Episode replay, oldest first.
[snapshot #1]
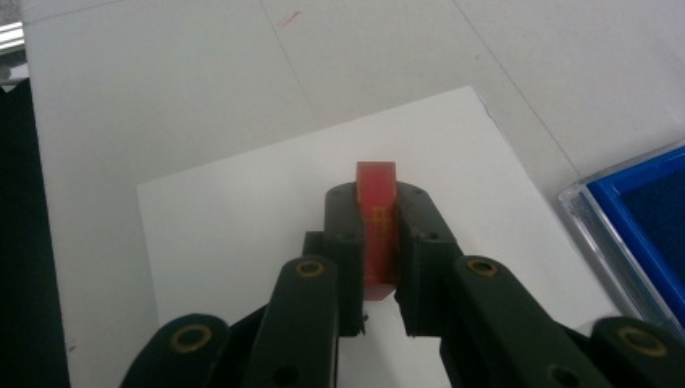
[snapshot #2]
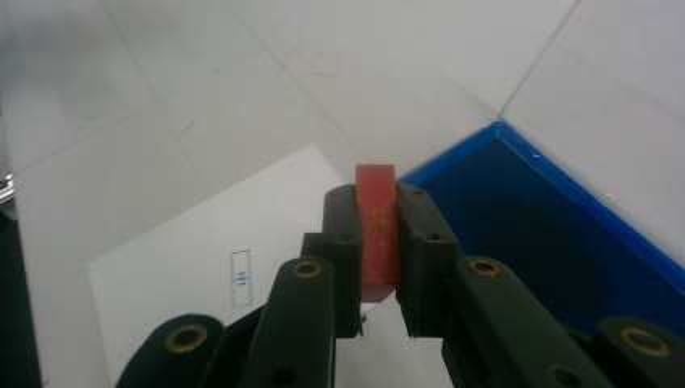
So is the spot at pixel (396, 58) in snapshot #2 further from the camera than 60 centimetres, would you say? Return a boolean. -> false
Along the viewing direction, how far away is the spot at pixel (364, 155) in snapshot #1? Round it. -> 14 centimetres
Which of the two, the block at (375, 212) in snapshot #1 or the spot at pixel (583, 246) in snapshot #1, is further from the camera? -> the spot at pixel (583, 246) in snapshot #1
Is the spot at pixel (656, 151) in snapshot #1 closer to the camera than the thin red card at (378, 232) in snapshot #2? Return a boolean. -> false
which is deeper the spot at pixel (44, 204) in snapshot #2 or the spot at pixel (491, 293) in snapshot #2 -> the spot at pixel (44, 204) in snapshot #2
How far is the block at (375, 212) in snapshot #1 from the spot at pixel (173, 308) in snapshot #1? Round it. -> 8 centimetres
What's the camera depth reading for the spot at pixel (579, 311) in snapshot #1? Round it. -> 12 centimetres
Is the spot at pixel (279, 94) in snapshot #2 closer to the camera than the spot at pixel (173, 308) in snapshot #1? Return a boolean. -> false
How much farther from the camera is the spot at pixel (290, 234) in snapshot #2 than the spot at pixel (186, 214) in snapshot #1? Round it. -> 6 centimetres
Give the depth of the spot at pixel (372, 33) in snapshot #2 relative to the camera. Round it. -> 27 centimetres
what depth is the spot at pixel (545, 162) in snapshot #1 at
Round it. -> 15 centimetres
